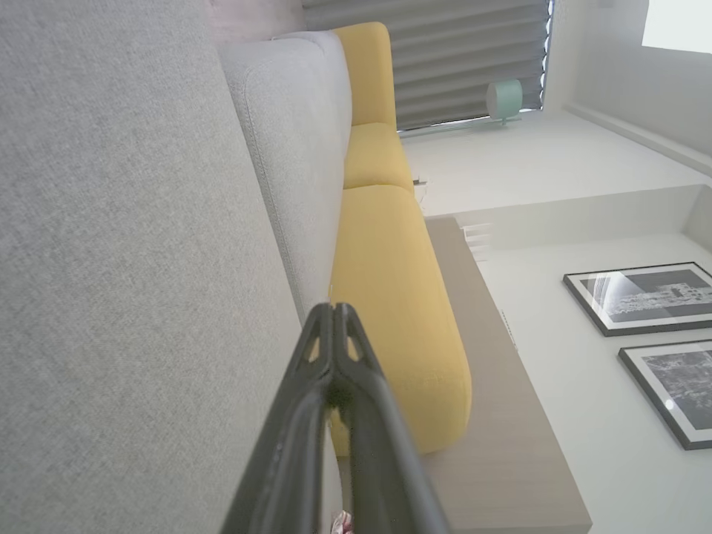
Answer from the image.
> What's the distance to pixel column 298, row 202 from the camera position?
Approx. 657 mm
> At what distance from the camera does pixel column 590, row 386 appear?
Approx. 1328 mm
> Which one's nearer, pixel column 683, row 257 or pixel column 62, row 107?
Pixel column 62, row 107
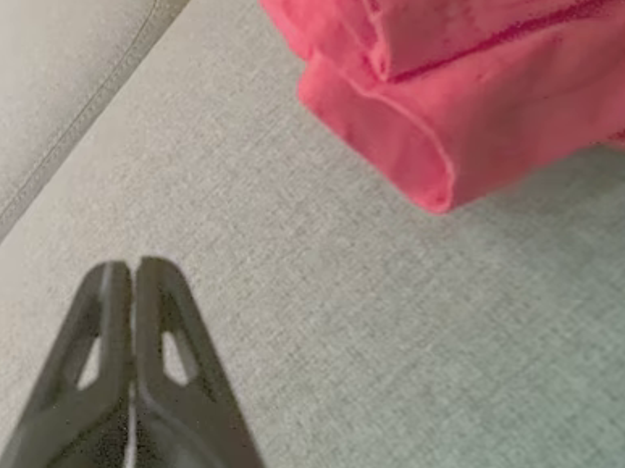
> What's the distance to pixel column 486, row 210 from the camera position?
Approx. 198 mm
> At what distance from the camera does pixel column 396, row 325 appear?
Approx. 197 mm
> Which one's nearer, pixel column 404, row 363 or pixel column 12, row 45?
Pixel column 404, row 363
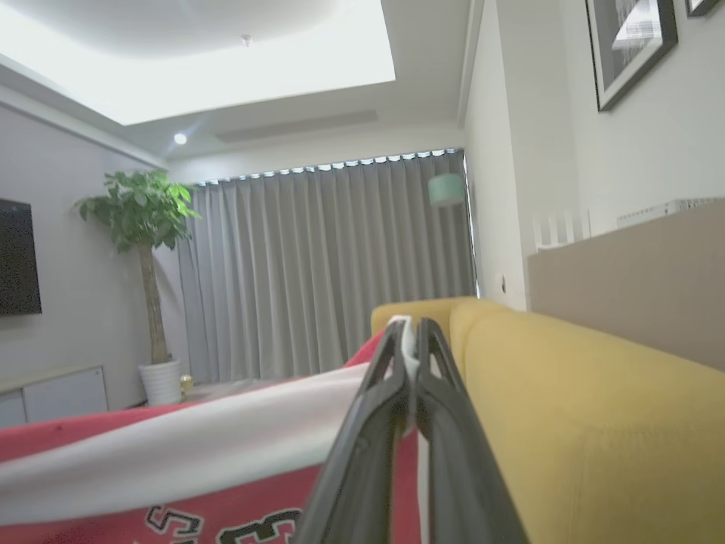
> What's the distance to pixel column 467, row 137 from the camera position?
Approx. 3346 mm
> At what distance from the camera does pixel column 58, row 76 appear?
Approx. 2782 mm
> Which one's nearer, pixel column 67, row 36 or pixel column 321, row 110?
Pixel column 67, row 36
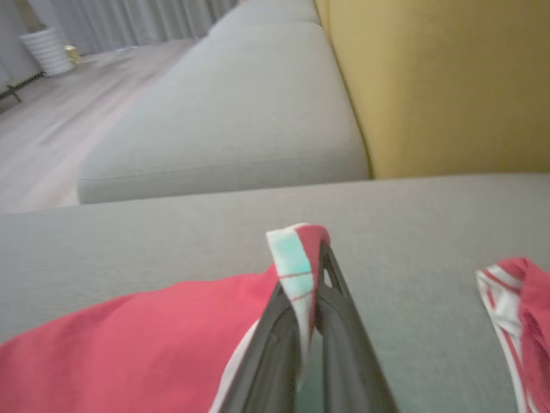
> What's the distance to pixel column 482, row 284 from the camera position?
Approx. 188 mm
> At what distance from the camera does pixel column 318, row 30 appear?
Approx. 1150 mm
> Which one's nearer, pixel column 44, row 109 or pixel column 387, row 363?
Pixel column 387, row 363
